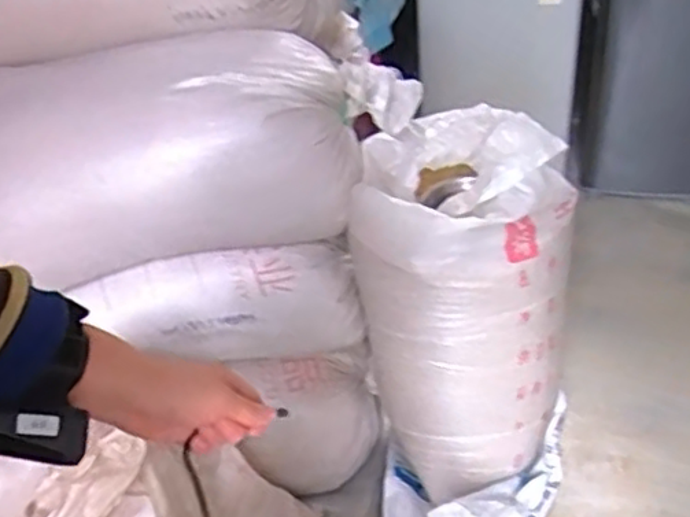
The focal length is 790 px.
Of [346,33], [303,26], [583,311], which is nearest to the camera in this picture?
[303,26]

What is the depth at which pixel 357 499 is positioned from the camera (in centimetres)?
146.5

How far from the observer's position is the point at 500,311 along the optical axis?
1289 millimetres

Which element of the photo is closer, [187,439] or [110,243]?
[187,439]

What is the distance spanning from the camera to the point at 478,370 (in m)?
1.36

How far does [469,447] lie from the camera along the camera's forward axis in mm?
1424

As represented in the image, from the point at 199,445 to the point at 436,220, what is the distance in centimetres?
67.7

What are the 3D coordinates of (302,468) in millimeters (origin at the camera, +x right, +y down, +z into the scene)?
(-78, 388, 1455)

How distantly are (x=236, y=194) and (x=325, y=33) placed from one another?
488 millimetres

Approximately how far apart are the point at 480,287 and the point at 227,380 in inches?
29.01

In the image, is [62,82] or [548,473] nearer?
[62,82]

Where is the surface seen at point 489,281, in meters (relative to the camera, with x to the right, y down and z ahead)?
(0.231, 0.037, 1.260)

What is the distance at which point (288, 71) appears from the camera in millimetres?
1286

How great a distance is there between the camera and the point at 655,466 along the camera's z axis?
5.088 ft

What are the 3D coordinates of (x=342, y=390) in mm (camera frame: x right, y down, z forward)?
(-5, 252, 1509)

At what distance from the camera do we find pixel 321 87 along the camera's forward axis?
4.247 ft

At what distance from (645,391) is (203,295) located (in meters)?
1.00

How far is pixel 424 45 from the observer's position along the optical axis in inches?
97.84

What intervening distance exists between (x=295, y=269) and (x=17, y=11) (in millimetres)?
655

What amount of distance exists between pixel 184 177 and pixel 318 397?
502 millimetres

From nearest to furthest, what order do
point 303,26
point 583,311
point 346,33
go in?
point 303,26
point 346,33
point 583,311

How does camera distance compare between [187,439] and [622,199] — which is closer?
[187,439]

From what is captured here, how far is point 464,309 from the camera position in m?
1.28
